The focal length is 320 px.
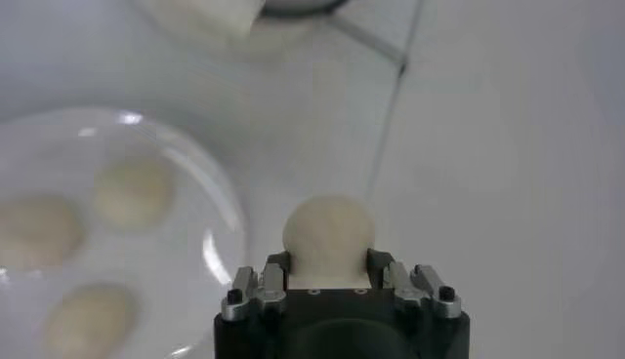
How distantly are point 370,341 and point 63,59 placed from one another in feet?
1.369

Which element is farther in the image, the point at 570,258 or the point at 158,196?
the point at 570,258

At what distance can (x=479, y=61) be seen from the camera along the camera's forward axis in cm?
64.7

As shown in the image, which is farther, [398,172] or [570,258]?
[570,258]

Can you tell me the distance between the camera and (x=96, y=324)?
36.3cm

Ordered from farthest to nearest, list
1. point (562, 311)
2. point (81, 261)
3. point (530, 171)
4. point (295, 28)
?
point (562, 311) > point (530, 171) > point (295, 28) > point (81, 261)

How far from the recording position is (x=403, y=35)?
0.557 metres

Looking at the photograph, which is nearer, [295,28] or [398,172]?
[295,28]

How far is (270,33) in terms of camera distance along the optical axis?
0.449m

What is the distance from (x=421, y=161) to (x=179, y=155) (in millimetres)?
410

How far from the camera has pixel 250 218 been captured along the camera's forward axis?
44.7cm

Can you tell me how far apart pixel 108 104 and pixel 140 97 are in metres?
0.034

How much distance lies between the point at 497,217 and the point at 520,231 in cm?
9.3

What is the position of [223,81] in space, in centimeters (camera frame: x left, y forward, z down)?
(12.1, 42.2, -13.7)

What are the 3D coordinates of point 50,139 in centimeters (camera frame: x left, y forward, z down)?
(27.7, 33.3, -4.8)

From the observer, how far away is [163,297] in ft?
1.302

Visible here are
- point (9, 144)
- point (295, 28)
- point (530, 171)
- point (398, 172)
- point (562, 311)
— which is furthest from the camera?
point (562, 311)

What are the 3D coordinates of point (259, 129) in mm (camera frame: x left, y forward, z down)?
(77, 447, -78)

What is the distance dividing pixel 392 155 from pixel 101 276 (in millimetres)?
452

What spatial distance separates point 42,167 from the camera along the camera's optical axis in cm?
33.5

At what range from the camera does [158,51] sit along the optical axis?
386 mm

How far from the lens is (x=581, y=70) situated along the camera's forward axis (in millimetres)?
816

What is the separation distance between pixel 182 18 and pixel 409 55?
37.3 cm
